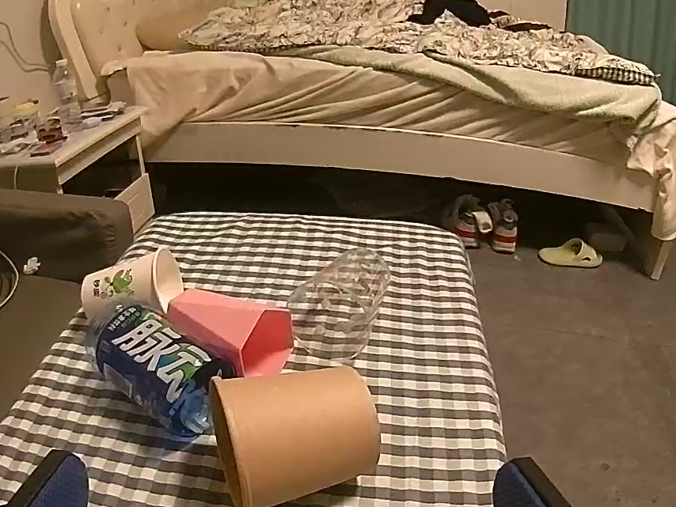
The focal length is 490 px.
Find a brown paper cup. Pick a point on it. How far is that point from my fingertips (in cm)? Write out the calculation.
Where the fingertips would meet: at (295, 450), depth ≈ 12.9 cm
Brown paper cup: at (303, 433), depth ≈ 26.6 cm
Forward = object depth - fingertip depth = 26.6 - 12.9 = 13.7 cm
Right of the fingertips ≈ 0.6 cm
Down from the fingertips ≈ 2.8 cm
Straight-line distance = sqrt(forward^2 + right^2 + down^2) = sqrt(13.7^2 + 0.6^2 + 2.8^2) = 14.0 cm
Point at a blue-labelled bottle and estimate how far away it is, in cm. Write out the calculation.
Location: (145, 357)
Edge pixels: (134, 400), (182, 335)
Apparent size = sqrt((182 - 134)^2 + (400 - 335)^2) = 81 px
True size ≈ 5.7 cm
Depth = focal length * true size / apparent size = 490 * 5.7 / 81 = 34.5 cm
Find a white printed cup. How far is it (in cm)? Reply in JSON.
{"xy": [150, 279], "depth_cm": 40.4}
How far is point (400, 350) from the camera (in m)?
0.42
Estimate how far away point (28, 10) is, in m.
1.19
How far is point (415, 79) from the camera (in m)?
1.27
